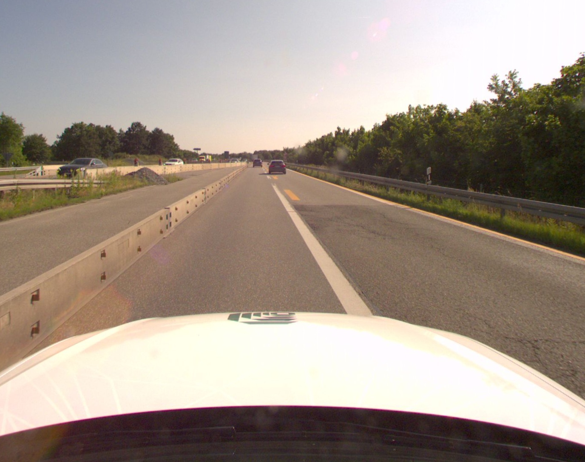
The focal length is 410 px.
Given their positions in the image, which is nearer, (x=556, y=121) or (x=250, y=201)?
(x=250, y=201)

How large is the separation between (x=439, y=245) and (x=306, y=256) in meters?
2.65

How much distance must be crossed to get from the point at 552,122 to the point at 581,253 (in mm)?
8600

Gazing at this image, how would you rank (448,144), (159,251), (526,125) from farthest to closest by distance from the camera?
1. (448,144)
2. (526,125)
3. (159,251)

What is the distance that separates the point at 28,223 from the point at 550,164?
52.0 feet

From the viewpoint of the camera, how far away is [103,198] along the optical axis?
15562 millimetres

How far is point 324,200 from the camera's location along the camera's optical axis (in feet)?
50.8

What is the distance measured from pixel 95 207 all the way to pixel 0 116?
4993 centimetres

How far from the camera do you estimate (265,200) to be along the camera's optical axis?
15.1 m

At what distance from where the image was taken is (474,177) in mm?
20074

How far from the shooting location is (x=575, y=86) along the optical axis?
15735mm

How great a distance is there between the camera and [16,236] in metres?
7.83

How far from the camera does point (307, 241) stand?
769 cm

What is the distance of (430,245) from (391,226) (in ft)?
7.17

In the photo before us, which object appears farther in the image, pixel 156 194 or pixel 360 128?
pixel 360 128

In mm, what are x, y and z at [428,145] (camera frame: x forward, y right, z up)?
(22560, 7267, 4636)

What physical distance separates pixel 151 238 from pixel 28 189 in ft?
27.0

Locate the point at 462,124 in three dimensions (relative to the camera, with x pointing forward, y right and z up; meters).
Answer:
(20.63, 8.31, 5.27)

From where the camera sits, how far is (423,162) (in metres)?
26.3

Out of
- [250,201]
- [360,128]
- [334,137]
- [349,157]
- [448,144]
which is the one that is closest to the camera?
[250,201]

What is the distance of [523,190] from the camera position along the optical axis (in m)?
20.3

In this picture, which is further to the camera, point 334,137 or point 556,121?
point 334,137

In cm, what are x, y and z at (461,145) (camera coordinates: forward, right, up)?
(2129, 847, 433)
